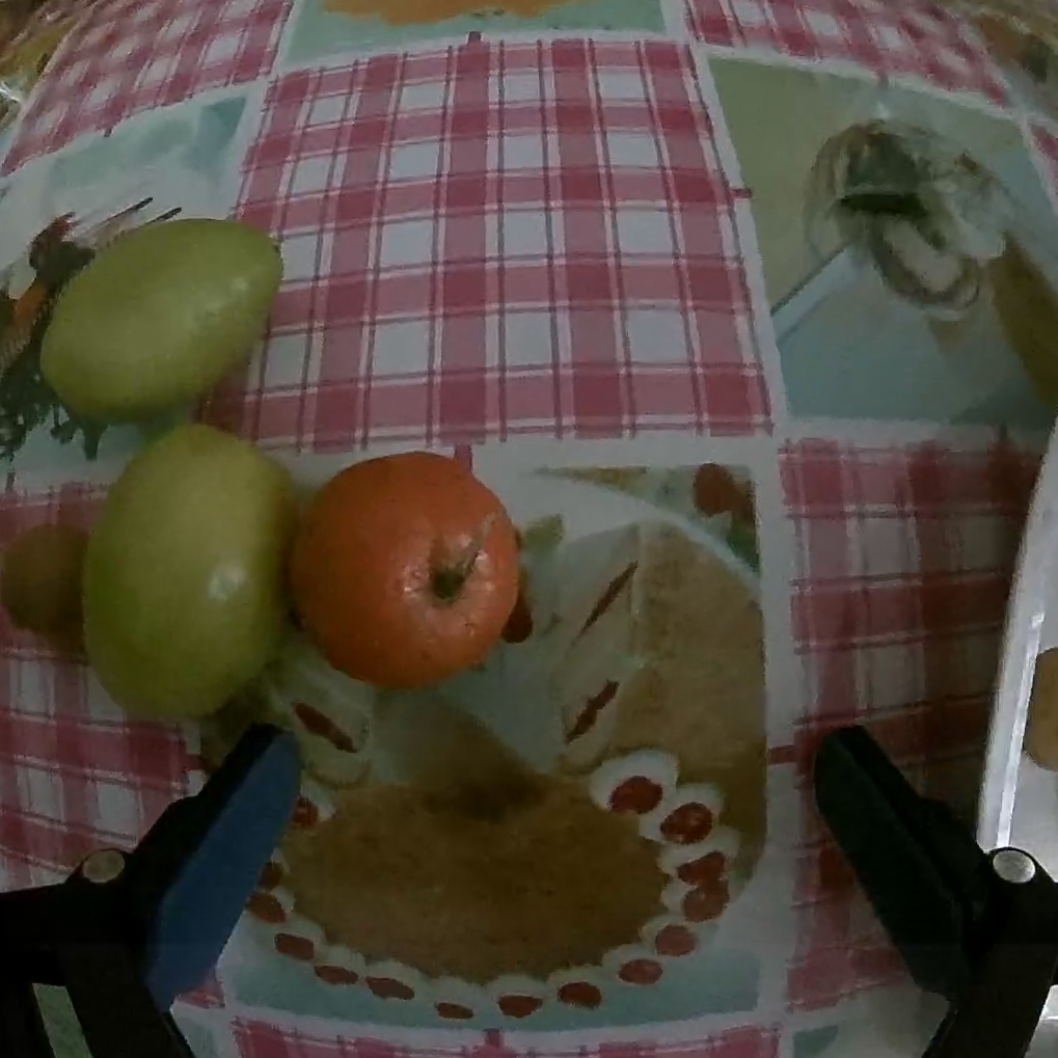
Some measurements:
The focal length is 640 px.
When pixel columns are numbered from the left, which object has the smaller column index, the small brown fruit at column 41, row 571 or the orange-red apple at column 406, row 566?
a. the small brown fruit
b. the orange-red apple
a.

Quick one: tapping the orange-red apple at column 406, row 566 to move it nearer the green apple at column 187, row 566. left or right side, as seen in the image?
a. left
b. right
b.

